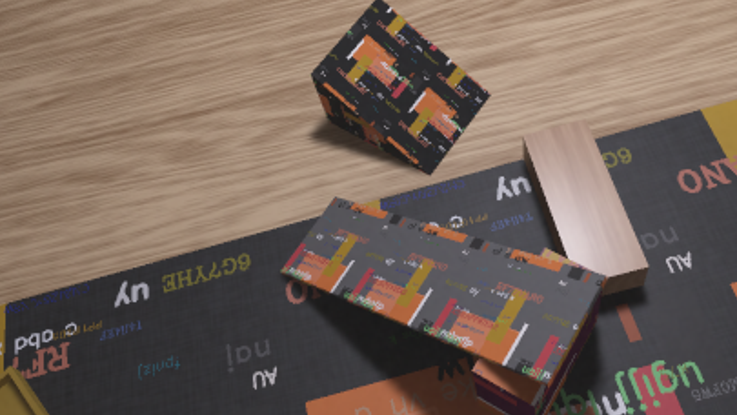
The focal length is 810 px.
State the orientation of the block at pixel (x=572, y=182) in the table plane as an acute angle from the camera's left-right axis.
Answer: 79°
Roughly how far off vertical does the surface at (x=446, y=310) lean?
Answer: 66°
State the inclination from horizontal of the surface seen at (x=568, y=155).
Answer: 0°
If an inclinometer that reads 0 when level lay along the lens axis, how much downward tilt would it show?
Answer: 60°
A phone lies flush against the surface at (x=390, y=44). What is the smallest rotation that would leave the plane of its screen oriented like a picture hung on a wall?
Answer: 58°
